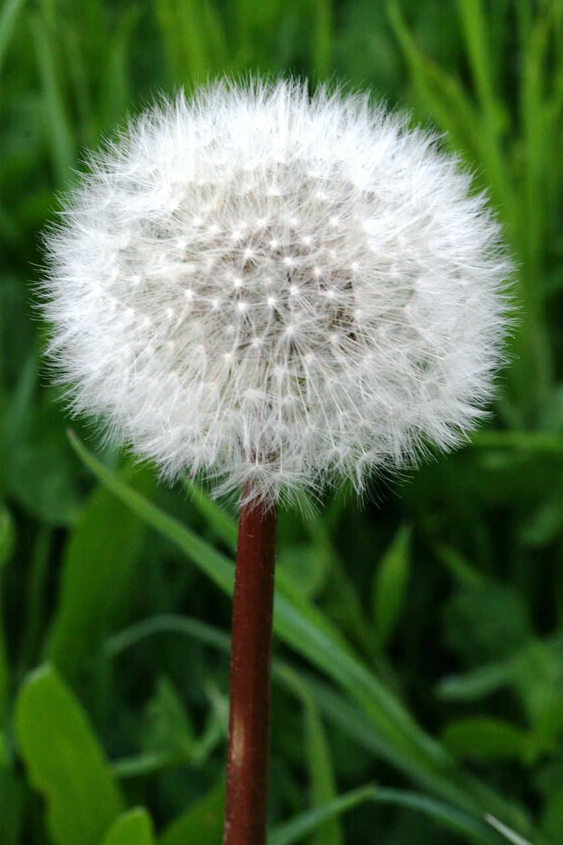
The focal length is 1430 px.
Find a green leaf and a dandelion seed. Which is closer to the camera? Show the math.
Green leaf: at (321, 653), depth ≈ 16.3 cm
Dandelion seed: at (340, 325), depth ≈ 13.0 cm
Comparison: 13.0 < 16.3
Closer: dandelion seed
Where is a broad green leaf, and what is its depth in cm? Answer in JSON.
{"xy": [96, 574], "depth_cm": 18.1}
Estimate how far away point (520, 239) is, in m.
0.215
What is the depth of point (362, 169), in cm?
13.7
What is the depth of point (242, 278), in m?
0.128
